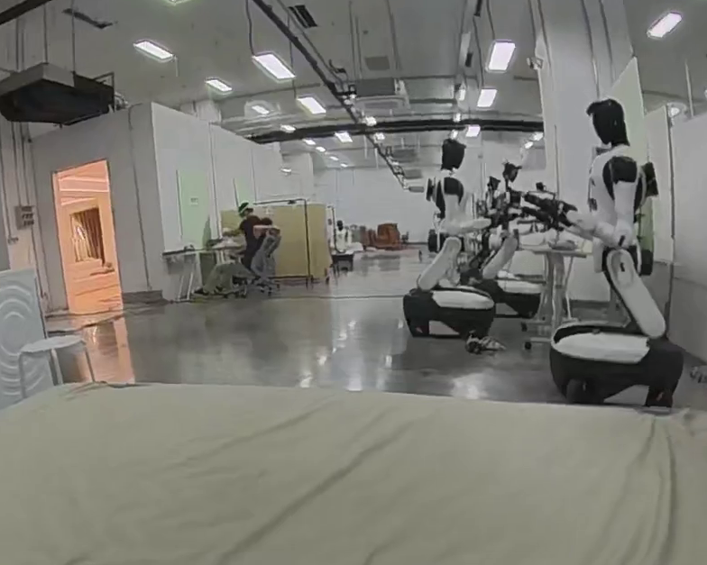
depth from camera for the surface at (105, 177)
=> 7552 millimetres
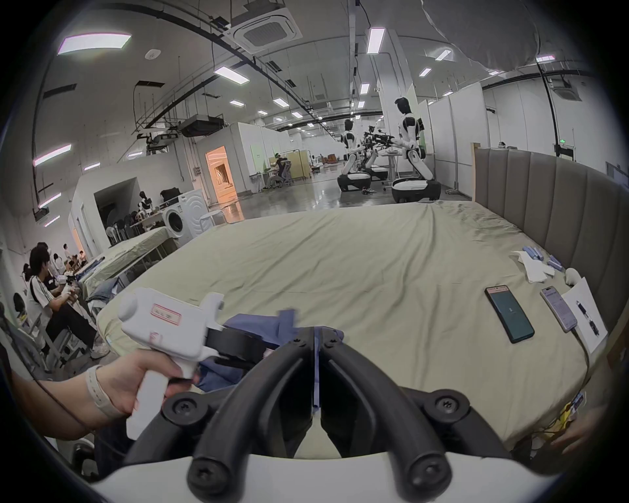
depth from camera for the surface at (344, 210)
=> 1079 millimetres
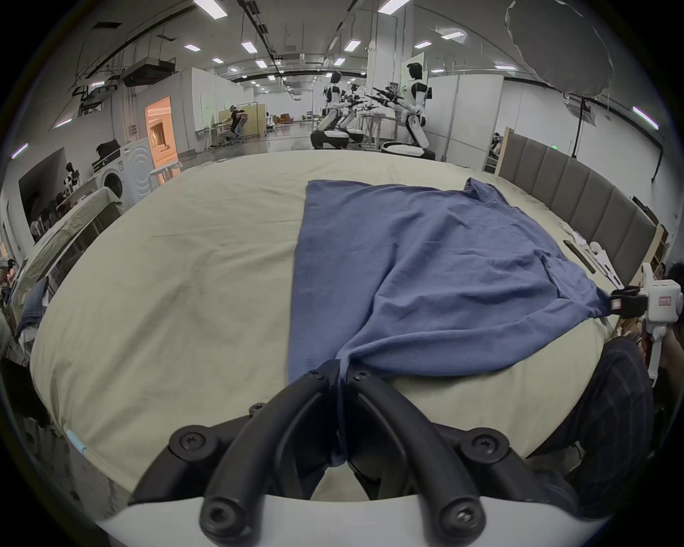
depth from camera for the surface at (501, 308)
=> 183 millimetres
